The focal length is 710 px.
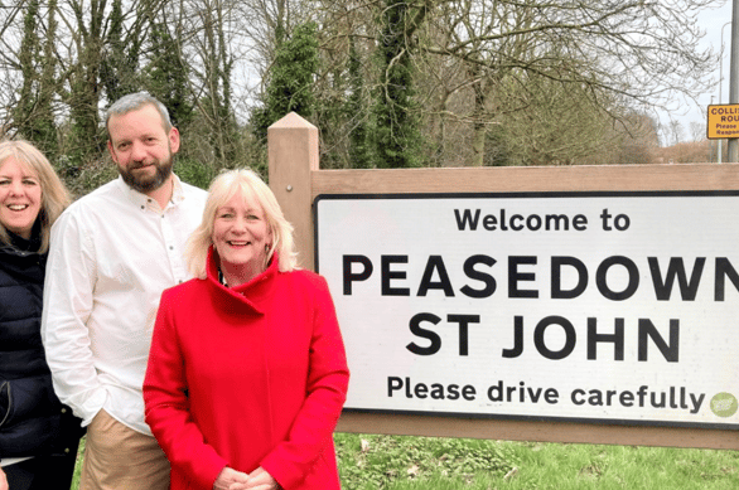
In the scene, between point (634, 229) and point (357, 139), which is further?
point (357, 139)

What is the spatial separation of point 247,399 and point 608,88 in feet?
39.3

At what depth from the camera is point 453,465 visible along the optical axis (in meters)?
4.45

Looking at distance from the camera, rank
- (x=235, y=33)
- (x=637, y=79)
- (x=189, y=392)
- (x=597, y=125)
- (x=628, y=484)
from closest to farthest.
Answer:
(x=189, y=392)
(x=628, y=484)
(x=637, y=79)
(x=597, y=125)
(x=235, y=33)

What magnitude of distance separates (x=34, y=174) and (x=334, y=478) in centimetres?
148

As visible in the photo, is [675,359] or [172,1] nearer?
[675,359]

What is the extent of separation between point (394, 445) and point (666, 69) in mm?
9653

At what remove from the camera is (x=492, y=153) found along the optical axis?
21.1m

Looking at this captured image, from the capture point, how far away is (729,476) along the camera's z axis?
4380 millimetres

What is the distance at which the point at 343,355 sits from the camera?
6.78 ft

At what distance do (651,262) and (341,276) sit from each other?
41.4 inches

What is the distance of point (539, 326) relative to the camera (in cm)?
239

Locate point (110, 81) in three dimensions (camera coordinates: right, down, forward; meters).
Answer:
(-6.47, -4.09, 17.88)

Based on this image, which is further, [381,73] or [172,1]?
[172,1]

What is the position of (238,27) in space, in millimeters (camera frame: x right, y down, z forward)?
(-3972, -6644, 21743)

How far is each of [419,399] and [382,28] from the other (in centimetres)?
1222

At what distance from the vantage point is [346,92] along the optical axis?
18.1m

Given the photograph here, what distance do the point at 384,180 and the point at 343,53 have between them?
13492 mm

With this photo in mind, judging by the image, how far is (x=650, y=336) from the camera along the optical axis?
91.1 inches

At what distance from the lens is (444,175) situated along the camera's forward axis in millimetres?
2433

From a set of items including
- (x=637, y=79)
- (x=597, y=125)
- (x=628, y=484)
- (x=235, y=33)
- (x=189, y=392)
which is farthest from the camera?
(x=235, y=33)

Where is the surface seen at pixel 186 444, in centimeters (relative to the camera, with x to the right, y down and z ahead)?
(-50, 54, 194)

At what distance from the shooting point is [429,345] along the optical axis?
97.4 inches
